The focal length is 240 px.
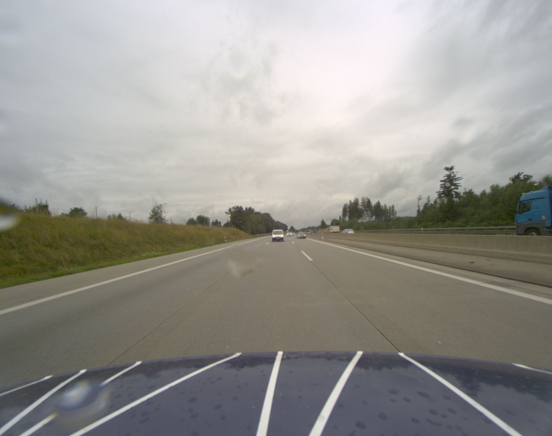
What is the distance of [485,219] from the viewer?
5289 cm

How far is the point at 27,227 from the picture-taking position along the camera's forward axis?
49.4 feet

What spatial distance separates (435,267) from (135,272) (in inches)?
518

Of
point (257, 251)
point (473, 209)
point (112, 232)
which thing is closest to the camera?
point (257, 251)

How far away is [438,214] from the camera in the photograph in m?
71.4

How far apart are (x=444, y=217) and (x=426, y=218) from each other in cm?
469

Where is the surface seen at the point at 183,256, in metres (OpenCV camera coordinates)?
(-6.69, 2.87, 17.06)

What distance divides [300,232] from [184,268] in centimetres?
4310

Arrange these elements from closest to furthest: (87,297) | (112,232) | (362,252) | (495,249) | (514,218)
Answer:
(87,297) < (495,249) < (362,252) < (112,232) < (514,218)

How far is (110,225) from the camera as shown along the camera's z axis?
74.8ft

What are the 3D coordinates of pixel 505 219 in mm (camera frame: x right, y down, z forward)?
(49022, 390, 49310)

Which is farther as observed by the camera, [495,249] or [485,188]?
[485,188]

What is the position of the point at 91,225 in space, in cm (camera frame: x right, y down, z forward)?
(-1567, 74, 2040)

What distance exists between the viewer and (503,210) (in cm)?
5133

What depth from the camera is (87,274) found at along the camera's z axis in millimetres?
10757

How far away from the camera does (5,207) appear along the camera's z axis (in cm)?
1509

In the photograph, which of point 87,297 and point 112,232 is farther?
point 112,232

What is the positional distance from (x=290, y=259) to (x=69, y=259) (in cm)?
1314

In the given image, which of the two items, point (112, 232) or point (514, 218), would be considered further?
point (514, 218)

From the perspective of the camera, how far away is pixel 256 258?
1493 cm

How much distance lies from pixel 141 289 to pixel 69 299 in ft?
5.67

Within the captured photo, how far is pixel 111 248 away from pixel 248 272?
1545cm

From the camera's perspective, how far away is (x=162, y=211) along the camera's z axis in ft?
264
